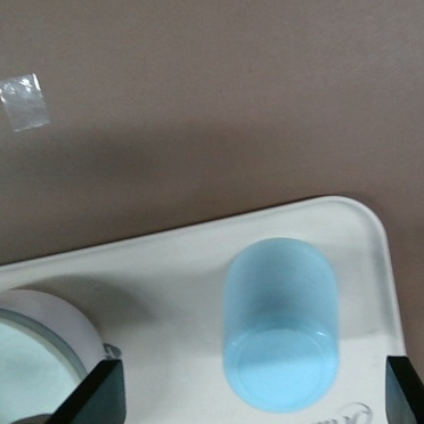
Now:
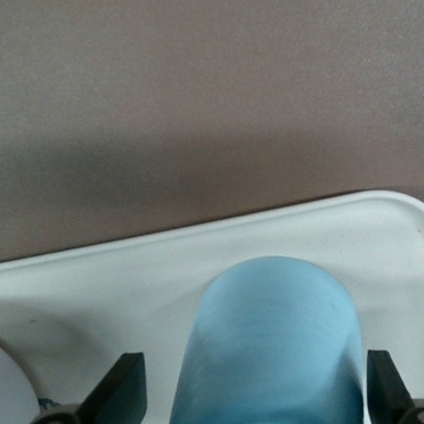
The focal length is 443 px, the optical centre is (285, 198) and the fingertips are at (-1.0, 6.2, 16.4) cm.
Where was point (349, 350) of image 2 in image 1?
[330, 293]
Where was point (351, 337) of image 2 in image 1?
[331, 286]
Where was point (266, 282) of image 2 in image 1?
[275, 254]
